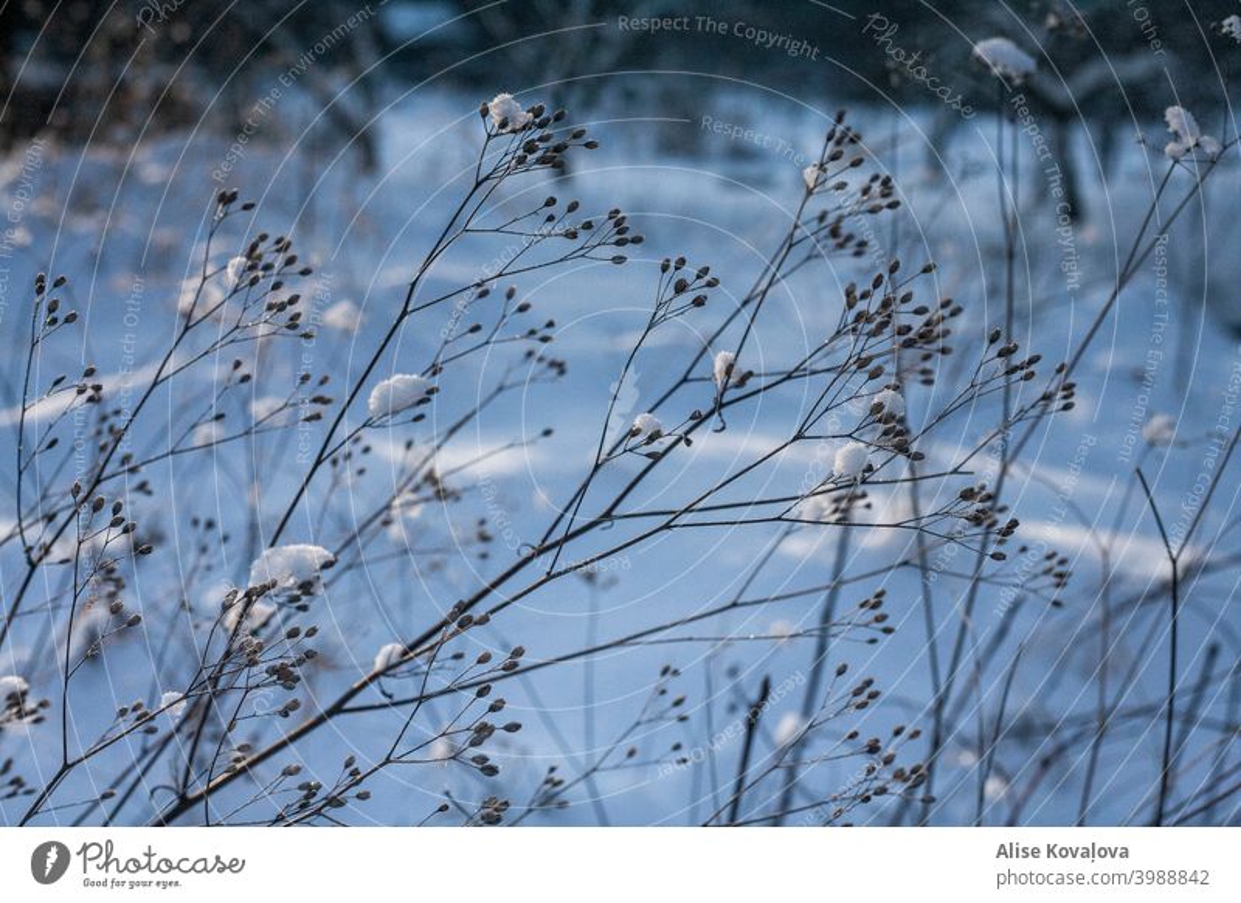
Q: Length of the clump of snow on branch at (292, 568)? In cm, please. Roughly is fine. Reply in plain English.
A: I'd say 3 cm.
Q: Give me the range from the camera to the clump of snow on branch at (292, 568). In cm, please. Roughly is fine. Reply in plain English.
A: Estimated at 51 cm.
